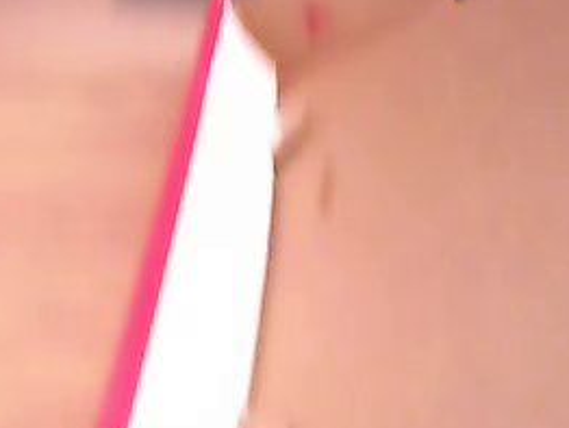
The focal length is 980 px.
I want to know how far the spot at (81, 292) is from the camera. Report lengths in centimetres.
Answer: 32.4 cm.
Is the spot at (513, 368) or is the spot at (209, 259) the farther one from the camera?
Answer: The spot at (209, 259).
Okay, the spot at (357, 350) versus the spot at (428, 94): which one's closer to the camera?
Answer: The spot at (357, 350).
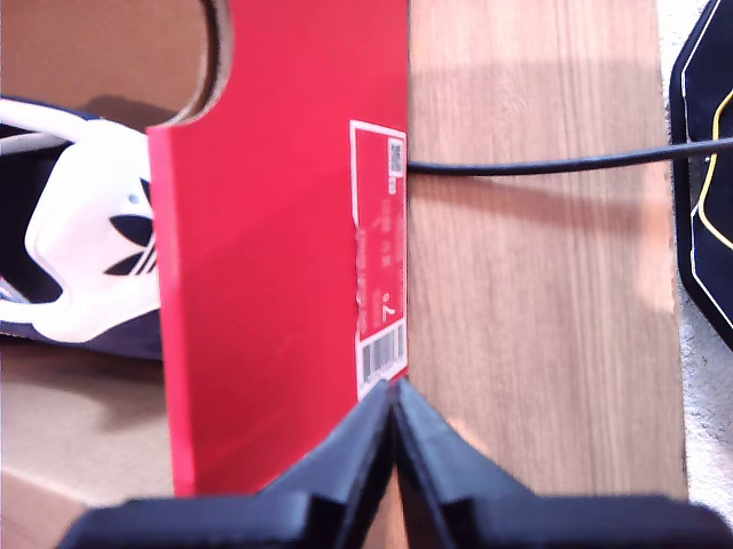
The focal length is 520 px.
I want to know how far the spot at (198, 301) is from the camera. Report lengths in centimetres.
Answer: 10.1 cm.
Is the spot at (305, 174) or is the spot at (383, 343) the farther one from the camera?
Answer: The spot at (383, 343).
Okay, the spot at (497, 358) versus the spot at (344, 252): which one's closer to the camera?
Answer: The spot at (344, 252).
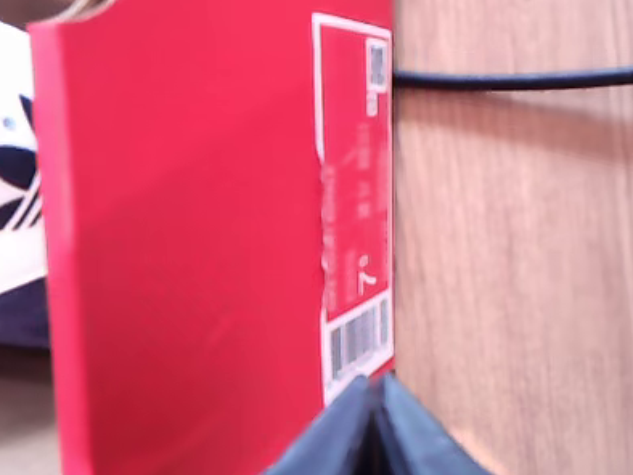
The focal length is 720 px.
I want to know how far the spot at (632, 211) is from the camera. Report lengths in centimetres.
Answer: 17.3 cm.
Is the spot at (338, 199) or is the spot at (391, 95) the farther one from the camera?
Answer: The spot at (391, 95).
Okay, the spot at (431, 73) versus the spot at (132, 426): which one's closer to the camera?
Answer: The spot at (132, 426).
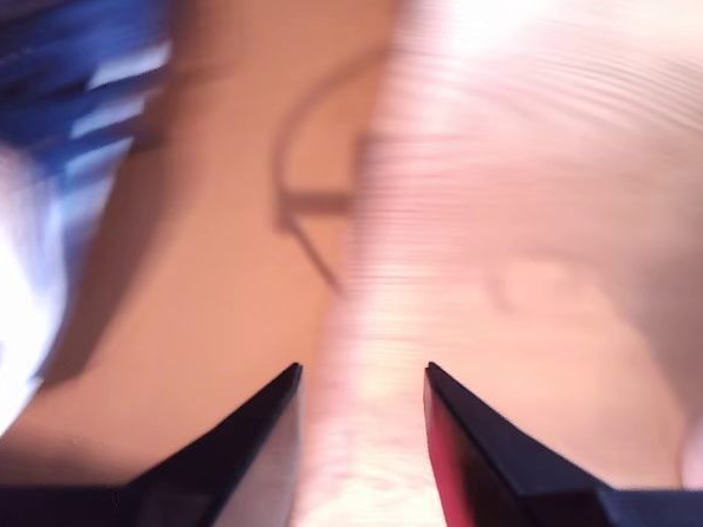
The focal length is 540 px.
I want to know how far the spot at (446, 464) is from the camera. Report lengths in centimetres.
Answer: 10.8 cm.
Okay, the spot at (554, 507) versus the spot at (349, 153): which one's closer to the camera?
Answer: The spot at (554, 507).
